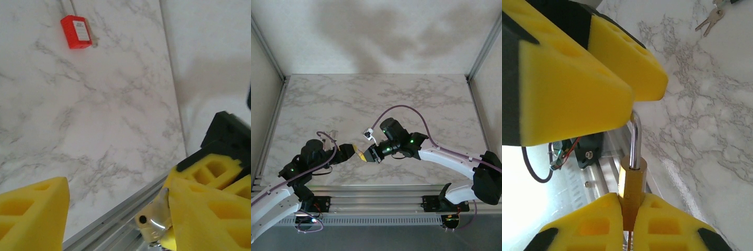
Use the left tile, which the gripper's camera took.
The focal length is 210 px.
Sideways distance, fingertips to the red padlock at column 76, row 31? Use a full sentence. The left/right displacement of the red padlock at column 76, row 31 relative to the tool tip is 7.0 centimetres to the left.
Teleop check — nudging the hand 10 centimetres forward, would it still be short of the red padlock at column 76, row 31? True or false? true
